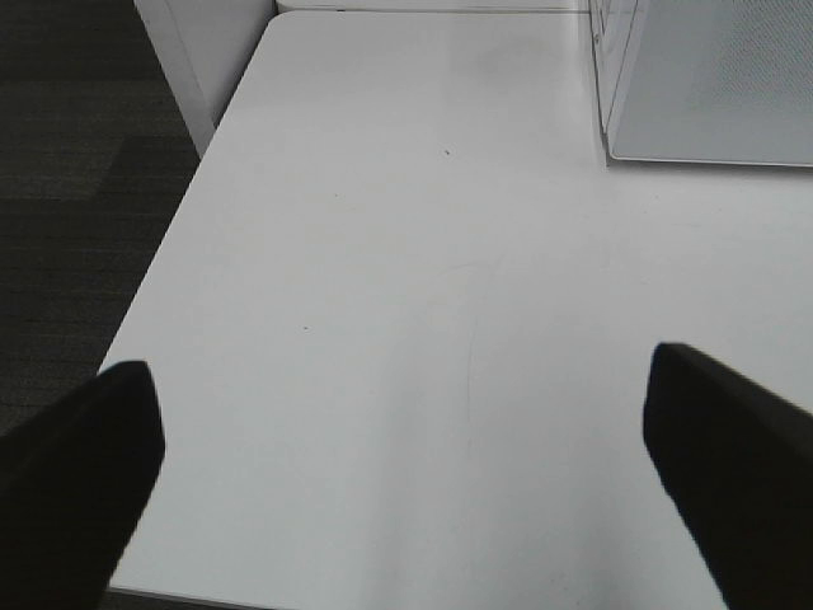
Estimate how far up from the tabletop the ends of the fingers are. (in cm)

24.5

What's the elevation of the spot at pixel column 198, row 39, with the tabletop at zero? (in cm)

6.5

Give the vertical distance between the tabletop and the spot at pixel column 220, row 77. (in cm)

1.7

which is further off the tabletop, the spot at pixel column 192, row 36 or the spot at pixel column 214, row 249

spot at pixel column 192, row 36

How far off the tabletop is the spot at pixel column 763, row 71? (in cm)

9.4

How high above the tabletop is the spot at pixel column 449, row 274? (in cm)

0.0

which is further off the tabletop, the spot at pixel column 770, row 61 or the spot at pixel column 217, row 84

spot at pixel column 770, row 61

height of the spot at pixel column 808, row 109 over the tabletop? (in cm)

6.4

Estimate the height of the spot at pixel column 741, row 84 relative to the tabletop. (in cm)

8.4

